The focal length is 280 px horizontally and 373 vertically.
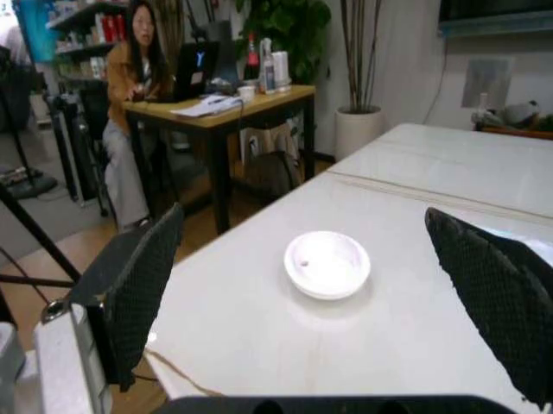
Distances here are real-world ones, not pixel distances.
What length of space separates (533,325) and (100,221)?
8.704 ft

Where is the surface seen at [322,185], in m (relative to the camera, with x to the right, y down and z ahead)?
(0.086, -0.027, 0.503)

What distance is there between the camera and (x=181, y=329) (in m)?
0.274

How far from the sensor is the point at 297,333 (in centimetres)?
26.0

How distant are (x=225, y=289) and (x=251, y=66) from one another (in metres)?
1.556

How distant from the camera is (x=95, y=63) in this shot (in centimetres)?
261.6

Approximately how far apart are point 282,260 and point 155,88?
1.904 meters

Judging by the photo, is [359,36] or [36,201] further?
[36,201]

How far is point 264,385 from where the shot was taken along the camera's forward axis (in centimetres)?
22.3

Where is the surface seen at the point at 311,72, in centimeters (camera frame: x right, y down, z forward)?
(32.3, -88.5, 247.0)

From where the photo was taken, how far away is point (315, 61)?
2.659m

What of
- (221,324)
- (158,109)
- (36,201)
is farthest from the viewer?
(36,201)

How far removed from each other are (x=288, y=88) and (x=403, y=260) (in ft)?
4.566

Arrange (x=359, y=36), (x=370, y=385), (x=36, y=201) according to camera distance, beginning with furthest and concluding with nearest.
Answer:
(x=36, y=201) → (x=359, y=36) → (x=370, y=385)

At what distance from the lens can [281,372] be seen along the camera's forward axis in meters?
0.230

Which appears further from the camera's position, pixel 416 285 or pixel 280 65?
pixel 280 65

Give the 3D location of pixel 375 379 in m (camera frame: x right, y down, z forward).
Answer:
(0.079, 0.103, 0.219)

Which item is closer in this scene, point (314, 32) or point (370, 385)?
point (370, 385)

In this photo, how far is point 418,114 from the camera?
7.369 feet

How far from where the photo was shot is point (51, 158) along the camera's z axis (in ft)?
10.032

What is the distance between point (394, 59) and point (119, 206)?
2.228 meters

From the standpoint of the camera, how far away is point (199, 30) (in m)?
2.990

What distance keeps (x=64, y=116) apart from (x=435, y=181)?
8.742 ft
